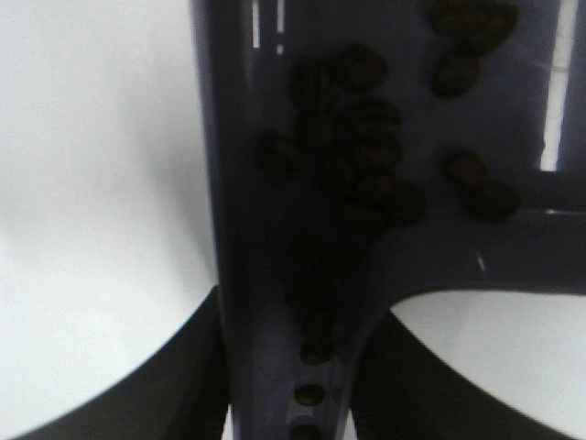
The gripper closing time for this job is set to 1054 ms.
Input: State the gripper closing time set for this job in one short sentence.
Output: The gripper closing time is set to 1054 ms.
Input: Is the gap between the camera and the surface at (86, 15) smaller than 6.2cm?
Output: Nope.
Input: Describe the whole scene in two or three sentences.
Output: A dark, see-through plastic piece fills much of the view, with many small brown beans visible in it. It narrows towards the bottom, where black gripper fingers sit on either side of it. The surface behind is pale and plain.
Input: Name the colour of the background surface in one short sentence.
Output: The background surface is white to pale grey.
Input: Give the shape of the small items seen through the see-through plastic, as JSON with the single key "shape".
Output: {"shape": "oval"}
